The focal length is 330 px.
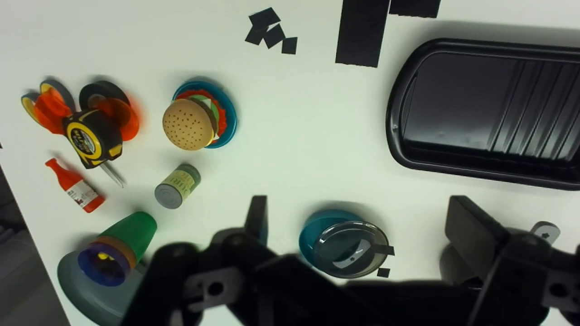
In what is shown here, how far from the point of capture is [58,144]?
0.562 metres

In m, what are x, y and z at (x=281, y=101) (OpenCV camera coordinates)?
(-0.014, -0.083, 0.439)

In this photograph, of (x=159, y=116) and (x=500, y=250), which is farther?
(x=159, y=116)

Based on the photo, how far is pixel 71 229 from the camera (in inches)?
26.15

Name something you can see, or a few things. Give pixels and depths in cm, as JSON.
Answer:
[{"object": "toy burger", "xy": [190, 124], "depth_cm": 41.3}, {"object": "lid", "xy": [351, 251], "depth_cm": 47.3}]

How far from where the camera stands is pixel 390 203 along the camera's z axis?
0.474m

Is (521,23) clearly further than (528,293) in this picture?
Yes

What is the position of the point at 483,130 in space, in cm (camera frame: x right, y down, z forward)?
(22.4, -3.9, 38.9)

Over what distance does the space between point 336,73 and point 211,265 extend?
1.108 ft

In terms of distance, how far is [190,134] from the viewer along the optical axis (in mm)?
419

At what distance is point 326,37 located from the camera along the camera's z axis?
0.390 meters

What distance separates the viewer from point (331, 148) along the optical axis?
45.5 centimetres

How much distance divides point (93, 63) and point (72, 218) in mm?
334

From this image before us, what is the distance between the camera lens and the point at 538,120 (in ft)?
1.216

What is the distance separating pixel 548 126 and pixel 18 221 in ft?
7.846

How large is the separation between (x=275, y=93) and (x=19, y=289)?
1.961 metres

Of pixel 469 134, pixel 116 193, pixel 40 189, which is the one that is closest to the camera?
pixel 469 134

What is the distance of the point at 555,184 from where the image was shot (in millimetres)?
379
